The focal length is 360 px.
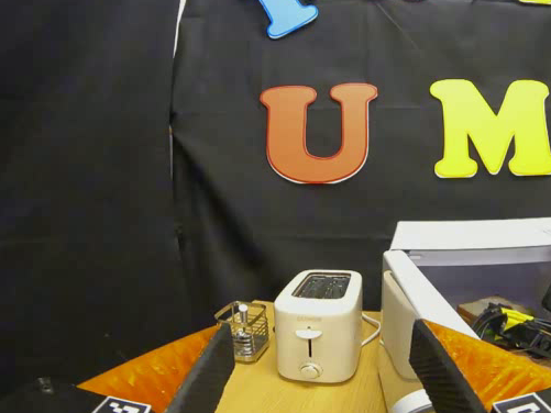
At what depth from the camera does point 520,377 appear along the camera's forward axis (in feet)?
0.266

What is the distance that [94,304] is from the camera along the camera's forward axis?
2.278 feet

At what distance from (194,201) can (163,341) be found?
423 millimetres

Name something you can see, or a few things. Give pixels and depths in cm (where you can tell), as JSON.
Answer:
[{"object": "small glass holder", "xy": [250, 330]}, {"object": "white microwave", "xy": [508, 244]}, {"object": "white toaster", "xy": [318, 323], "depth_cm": 43.4}]

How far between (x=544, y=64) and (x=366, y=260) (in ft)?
2.532

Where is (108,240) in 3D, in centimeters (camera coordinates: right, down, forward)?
(-38.1, 9.2, 73.3)

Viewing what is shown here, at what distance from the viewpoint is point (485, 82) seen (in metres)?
0.722

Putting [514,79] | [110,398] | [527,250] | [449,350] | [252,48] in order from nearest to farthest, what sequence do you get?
1. [110,398]
2. [449,350]
3. [527,250]
4. [514,79]
5. [252,48]

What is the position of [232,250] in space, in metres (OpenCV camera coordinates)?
(-0.113, 0.132, 0.905)

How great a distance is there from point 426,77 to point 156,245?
0.825 m

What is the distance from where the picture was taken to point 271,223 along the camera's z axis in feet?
2.849

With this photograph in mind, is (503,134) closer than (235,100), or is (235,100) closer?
(503,134)

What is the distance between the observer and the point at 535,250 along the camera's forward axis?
15.12 inches

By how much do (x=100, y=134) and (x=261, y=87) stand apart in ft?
1.430

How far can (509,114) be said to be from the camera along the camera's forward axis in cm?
70.6

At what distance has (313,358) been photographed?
1.457 ft

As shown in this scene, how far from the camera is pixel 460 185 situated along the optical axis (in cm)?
76.0

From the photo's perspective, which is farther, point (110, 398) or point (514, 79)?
point (514, 79)
